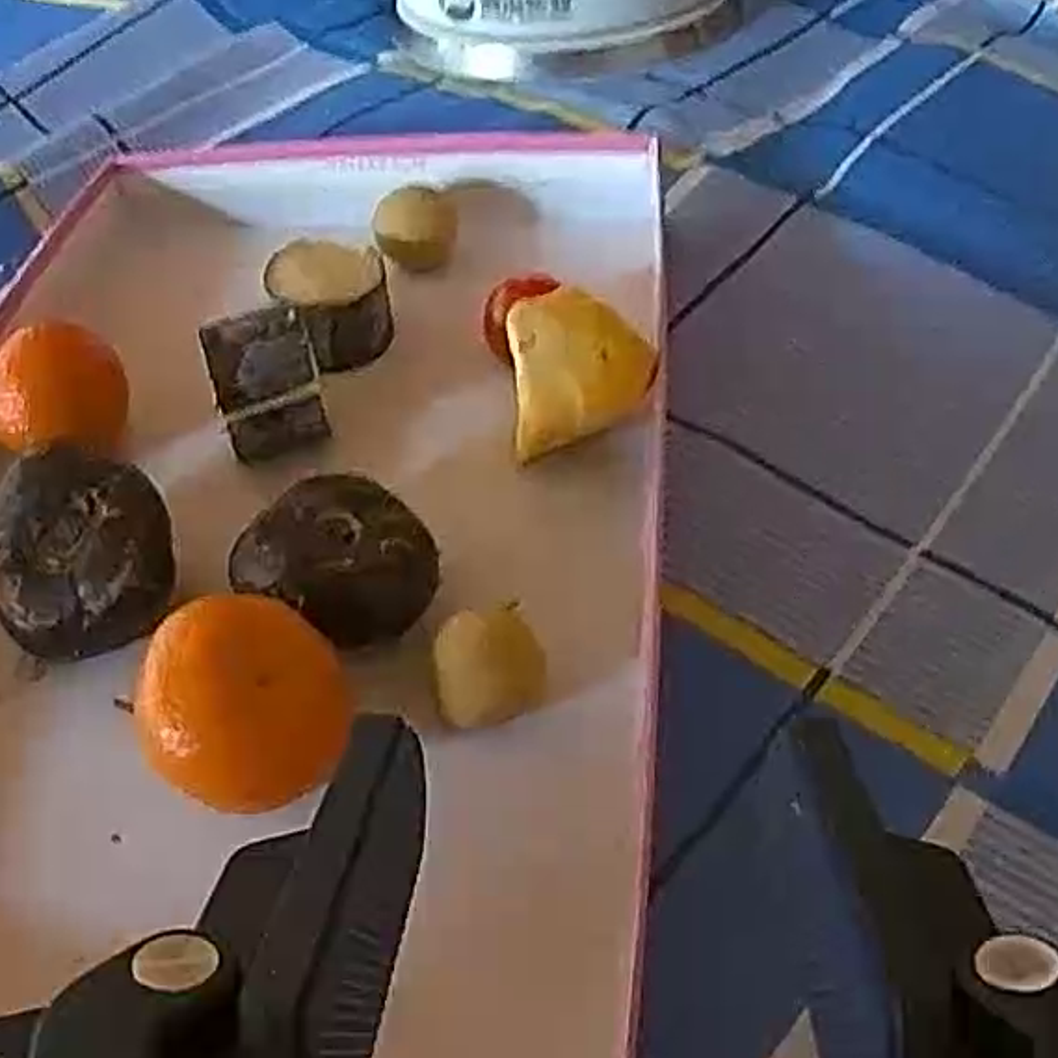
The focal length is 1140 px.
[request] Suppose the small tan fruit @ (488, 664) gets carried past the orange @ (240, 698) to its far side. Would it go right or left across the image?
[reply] Left.
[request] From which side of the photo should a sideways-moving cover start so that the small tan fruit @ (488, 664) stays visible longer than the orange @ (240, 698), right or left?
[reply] Left.
